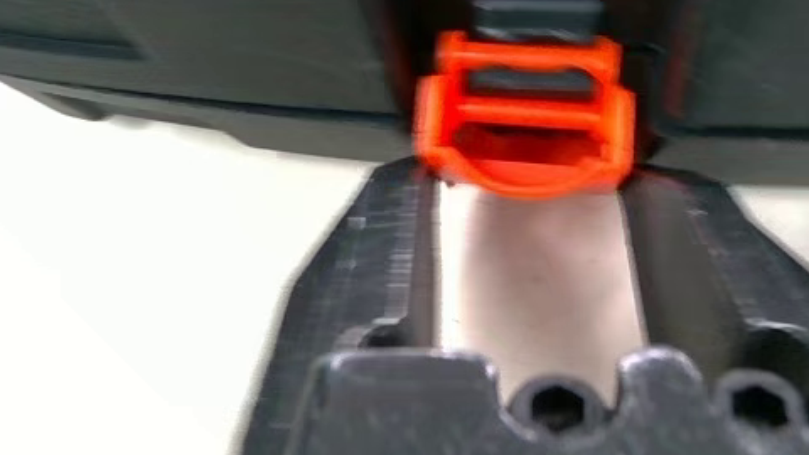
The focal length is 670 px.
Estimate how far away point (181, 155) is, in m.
0.135
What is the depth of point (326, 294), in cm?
6.6
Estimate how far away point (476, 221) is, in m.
0.124
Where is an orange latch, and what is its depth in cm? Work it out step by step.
Position in the image: (519, 145)
Endpoints: (417, 112), (633, 120)
Apparent span = √((633 - 417)² + (120 - 112)²) = 216 px
Actual span ≈ 2.9 cm
Distance = focal length · actual span / apparent span = 670 · 2.9 / 216 = 9.0 cm
